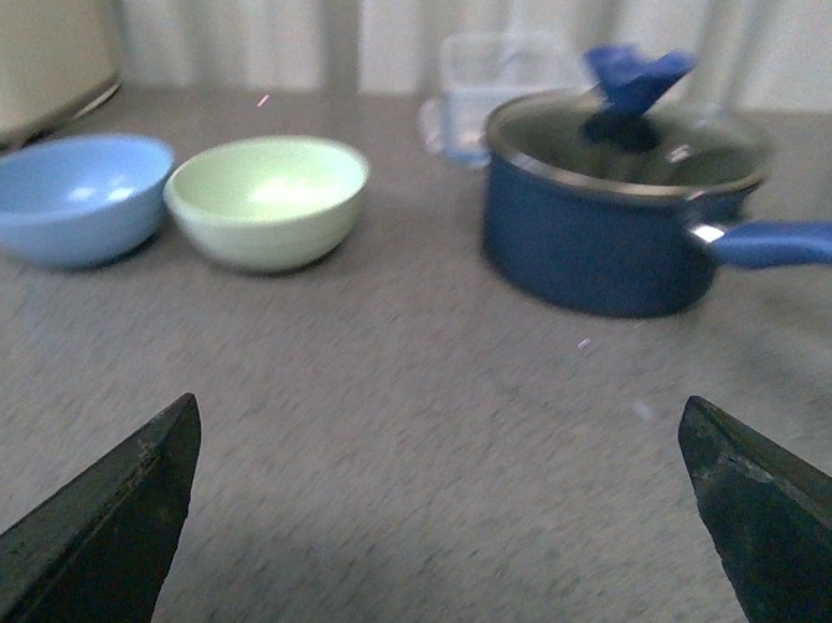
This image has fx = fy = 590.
[request] what is distance of the long blue handle at <754, 244> to the camera
[reply] It's about 28.1 cm away.
[request] Looking at this photo, what's the depth of the green bowl at <263, 205>?
[reply] It's roughly 45.6 cm from the lens.
[request] Figure out whether the long blue handle at <754, 244> lies left or right of the hand.
[reply] Hmm, right.
[request] Is the dark navy pot at <634, 244> sitting left or right of the fingertips?
[reply] Right, I think.
[request] Must the end effector translate rightward to align with the green bowl at <263, 205>?
[reply] No.
[request] From the wrist camera view, is the blue bowl at <96, 210> on the gripper's left side?
[reply] Yes.
